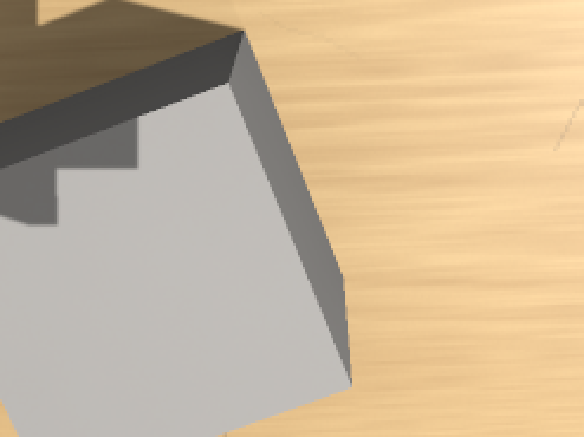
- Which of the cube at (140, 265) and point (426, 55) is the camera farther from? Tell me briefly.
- point (426, 55)
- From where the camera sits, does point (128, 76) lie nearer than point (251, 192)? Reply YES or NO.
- NO
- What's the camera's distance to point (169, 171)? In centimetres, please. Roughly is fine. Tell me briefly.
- Roughly 21 centimeters from the viewpoint.
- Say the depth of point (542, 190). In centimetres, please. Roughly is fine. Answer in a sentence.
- The camera is 26 centimeters from point (542, 190).
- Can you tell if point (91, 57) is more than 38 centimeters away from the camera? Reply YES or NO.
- NO
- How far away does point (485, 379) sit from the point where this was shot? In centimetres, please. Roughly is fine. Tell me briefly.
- 27 centimeters or so.
